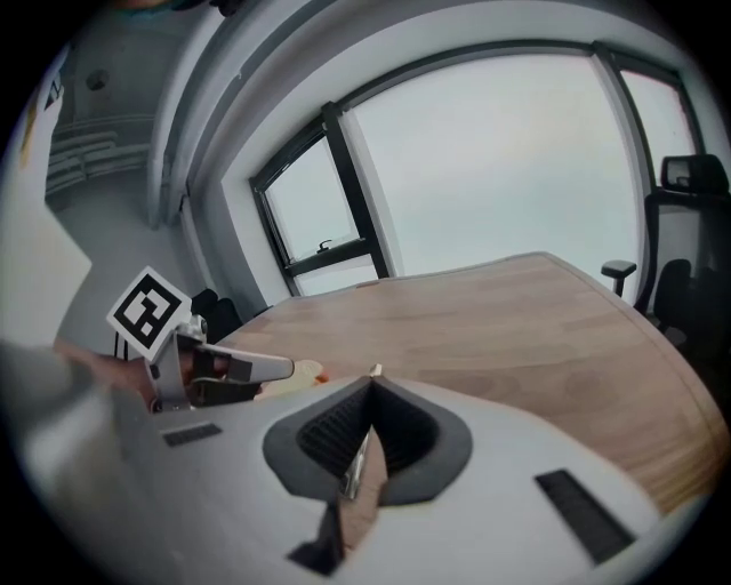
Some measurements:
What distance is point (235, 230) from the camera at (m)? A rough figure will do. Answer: That's 1.10 m.
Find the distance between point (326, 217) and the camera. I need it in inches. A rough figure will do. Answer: It's roughly 45 in from the lens.
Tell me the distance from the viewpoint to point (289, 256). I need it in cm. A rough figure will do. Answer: Somewhere near 141 cm.
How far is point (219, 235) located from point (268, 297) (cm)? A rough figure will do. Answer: About 78 cm apart.
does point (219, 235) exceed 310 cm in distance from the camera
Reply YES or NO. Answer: NO
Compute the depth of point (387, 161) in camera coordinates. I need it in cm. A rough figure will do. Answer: The depth is 83 cm.
